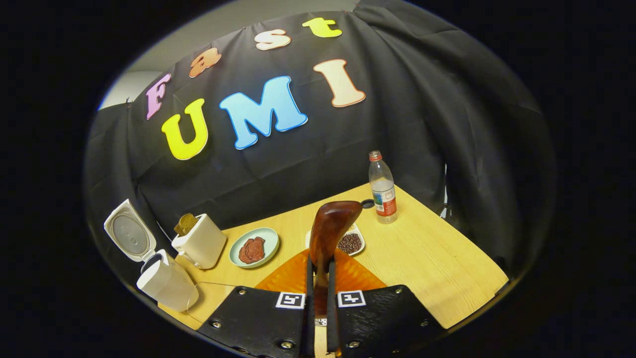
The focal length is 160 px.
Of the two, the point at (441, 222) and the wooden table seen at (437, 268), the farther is the point at (441, 222).
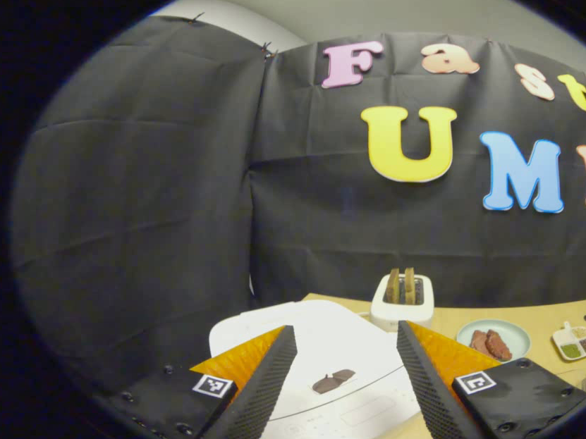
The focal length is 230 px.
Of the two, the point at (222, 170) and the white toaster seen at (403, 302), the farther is the point at (222, 170).
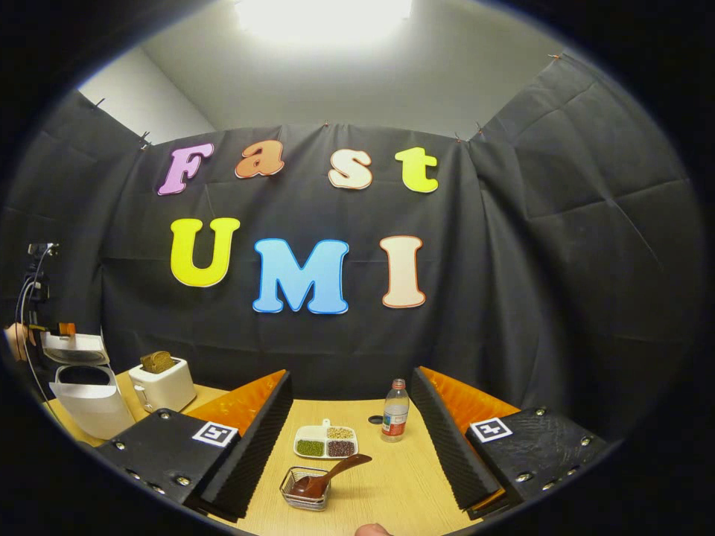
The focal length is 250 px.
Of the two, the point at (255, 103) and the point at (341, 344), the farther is the point at (255, 103).
